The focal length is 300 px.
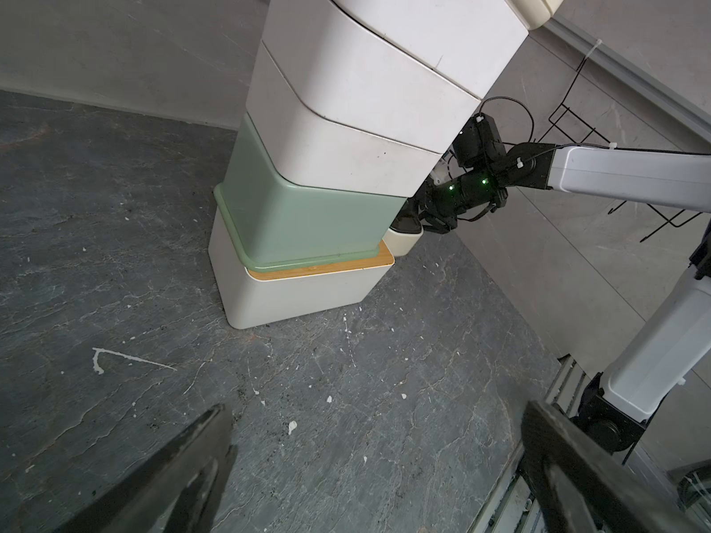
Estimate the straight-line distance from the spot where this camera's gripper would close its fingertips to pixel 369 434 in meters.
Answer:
0.296

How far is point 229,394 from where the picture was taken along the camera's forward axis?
1.042 feet

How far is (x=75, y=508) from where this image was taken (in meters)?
0.232

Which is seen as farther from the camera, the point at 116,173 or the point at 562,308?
the point at 562,308

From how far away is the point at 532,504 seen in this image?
402mm

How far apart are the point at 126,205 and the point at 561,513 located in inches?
18.85

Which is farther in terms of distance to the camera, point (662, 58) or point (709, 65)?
point (662, 58)

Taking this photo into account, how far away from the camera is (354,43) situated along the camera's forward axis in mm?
182

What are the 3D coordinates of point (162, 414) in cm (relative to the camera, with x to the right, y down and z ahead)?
(-16.9, 12.2, 28.5)

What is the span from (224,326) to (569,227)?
74.4 cm

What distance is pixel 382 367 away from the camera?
42.4 cm

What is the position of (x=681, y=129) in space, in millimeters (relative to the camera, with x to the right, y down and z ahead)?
(622, -245, 508)

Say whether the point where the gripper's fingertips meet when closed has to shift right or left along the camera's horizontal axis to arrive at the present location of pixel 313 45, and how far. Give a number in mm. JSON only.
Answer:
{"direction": "left", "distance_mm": 35}

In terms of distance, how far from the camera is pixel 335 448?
33.2 centimetres

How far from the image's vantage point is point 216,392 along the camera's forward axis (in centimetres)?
31.3

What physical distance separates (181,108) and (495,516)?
2.525 feet

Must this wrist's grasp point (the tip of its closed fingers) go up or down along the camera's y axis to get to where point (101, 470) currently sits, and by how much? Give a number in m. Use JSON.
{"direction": "down", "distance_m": 0.098}

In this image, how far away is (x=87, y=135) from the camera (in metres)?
0.427

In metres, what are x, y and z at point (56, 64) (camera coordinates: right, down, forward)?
(-0.413, -0.264, 0.441)

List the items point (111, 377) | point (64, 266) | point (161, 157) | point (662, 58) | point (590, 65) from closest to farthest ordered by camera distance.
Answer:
1. point (111, 377)
2. point (64, 266)
3. point (161, 157)
4. point (662, 58)
5. point (590, 65)

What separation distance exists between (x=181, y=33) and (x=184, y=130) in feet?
0.444

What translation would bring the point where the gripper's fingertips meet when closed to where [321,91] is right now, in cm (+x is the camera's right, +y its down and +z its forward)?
(-3.0, -15.9, 10.5)

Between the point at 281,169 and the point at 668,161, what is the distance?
42.2cm

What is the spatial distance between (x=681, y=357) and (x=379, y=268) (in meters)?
0.379

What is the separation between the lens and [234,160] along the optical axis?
0.314m

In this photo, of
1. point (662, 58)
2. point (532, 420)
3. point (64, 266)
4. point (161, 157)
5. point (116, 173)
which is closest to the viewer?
point (532, 420)

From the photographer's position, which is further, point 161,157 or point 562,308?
point 562,308
